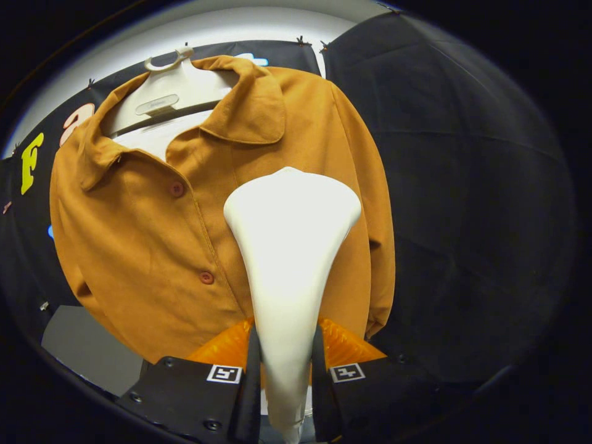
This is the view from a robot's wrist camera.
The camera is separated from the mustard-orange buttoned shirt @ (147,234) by 155 mm.
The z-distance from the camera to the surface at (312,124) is 175 mm.
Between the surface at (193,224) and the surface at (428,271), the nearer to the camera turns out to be the surface at (193,224).
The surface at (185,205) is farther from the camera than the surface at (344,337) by 61 mm.
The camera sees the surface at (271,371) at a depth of 91 mm.
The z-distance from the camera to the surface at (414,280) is 578 mm.
